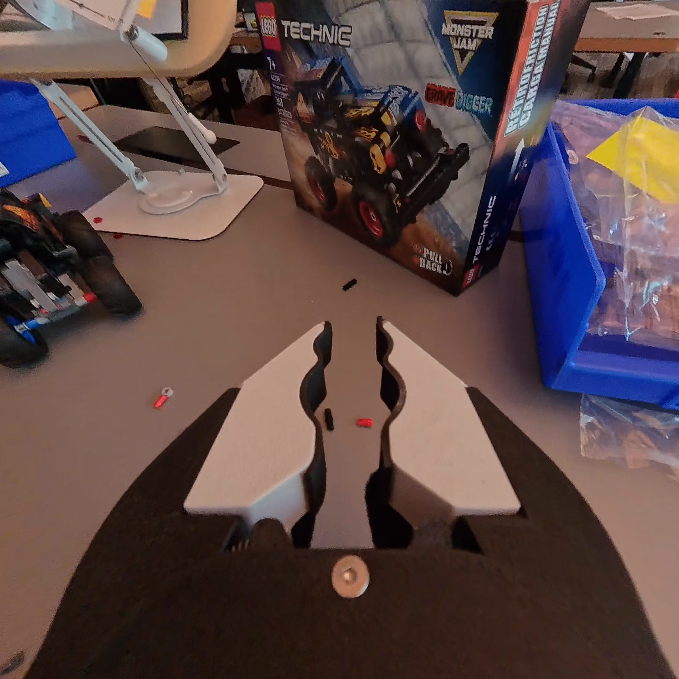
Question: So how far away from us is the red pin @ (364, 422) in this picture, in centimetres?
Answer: 22.3 centimetres

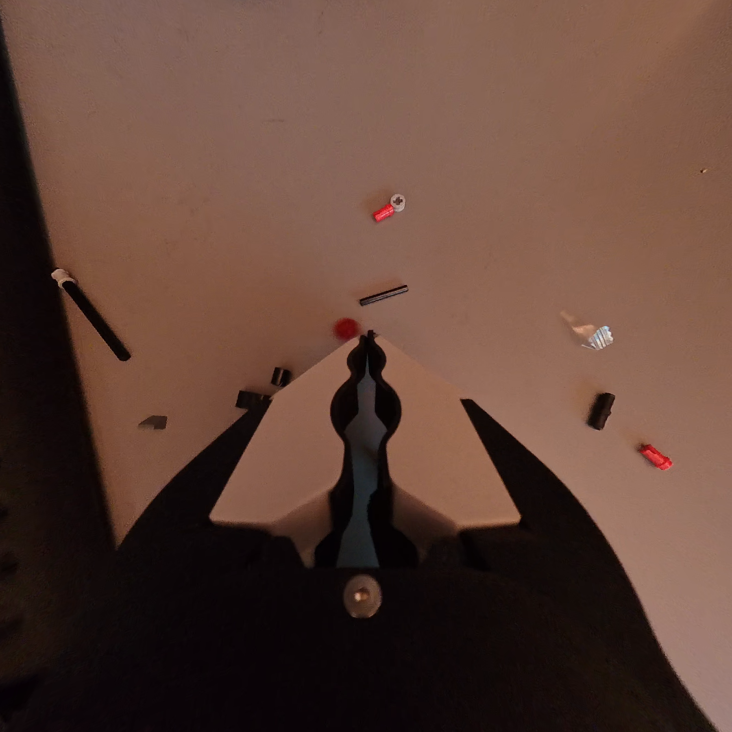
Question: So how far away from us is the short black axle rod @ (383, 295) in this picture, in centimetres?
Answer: 15.8 centimetres

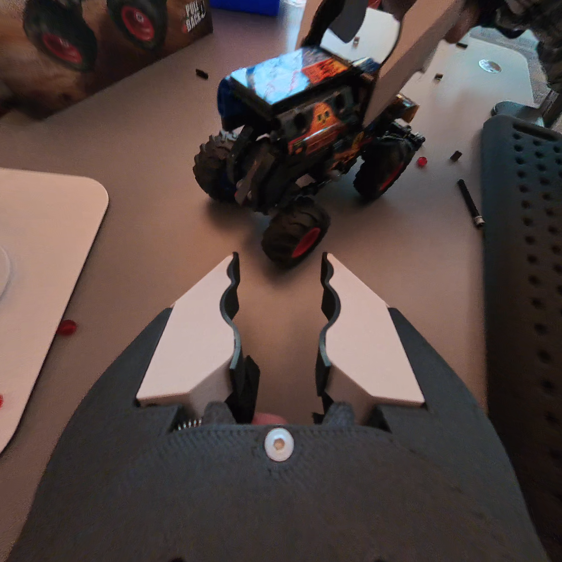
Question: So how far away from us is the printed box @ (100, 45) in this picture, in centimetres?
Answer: 24.5 centimetres

